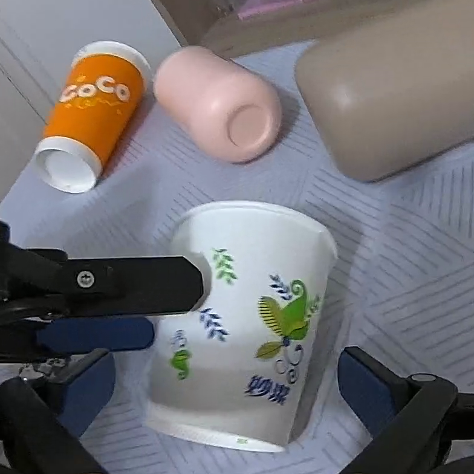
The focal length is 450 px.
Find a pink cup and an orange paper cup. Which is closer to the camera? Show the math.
Pink cup: pixel (230, 112), depth: about 24.7 cm
Orange paper cup: pixel (109, 74), depth: about 36.9 cm
Depths: 24.7 < 36.9
Answer: pink cup
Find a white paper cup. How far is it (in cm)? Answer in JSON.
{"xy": [230, 363], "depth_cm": 13.5}
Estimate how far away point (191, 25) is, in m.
0.705
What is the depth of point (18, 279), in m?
0.111
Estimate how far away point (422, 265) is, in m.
0.177
